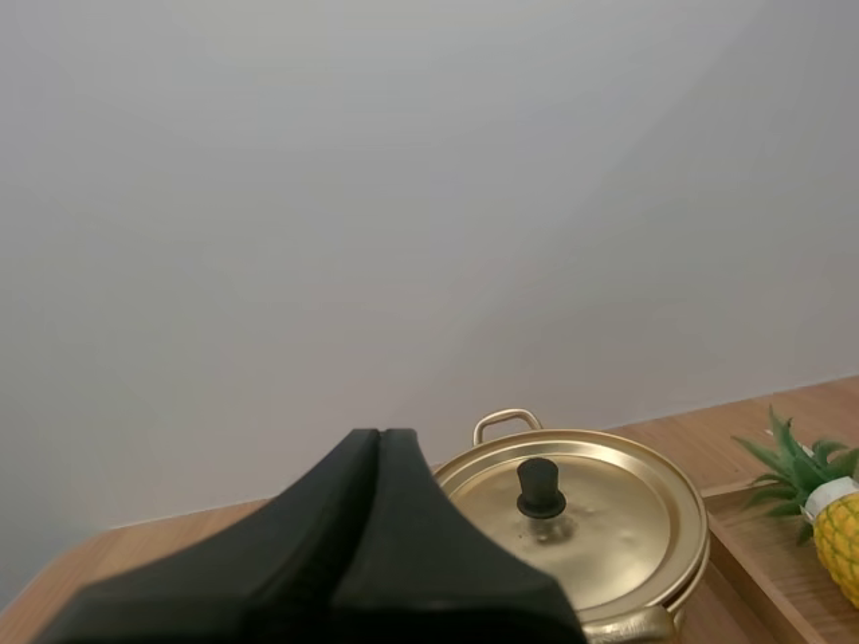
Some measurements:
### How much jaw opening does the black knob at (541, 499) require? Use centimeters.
Close to 2.1 cm.

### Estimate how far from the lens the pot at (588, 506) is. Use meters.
Approximately 0.298 m.

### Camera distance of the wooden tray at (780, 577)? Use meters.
Maybe 0.306 m.

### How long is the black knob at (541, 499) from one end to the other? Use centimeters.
It's 3.3 cm long.

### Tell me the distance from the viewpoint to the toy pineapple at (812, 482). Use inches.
It's 12.1 in away.

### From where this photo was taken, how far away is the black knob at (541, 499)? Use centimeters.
It's 29.3 cm away.

